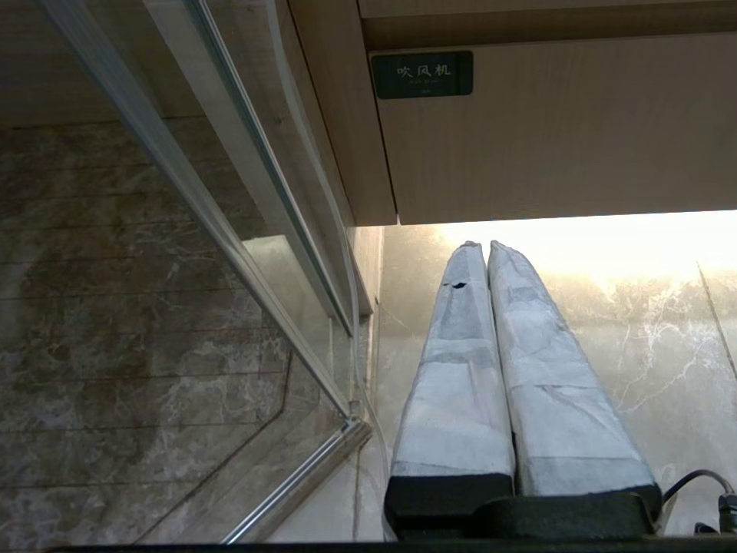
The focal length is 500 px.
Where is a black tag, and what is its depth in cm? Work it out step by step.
Pixel: (411, 75)
Endpoints: (373, 77), (472, 73)
Size in the image = sqrt((472 - 373)**2 + (77 - 73)**2) = 99 px
Actual size ~ 9.8 cm
Distance from the camera = focal length * actual size / size in the image = 500 * 9.8 / 99 = 49.5 cm
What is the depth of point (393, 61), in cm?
48.4
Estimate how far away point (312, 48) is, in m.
0.47
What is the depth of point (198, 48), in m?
0.35
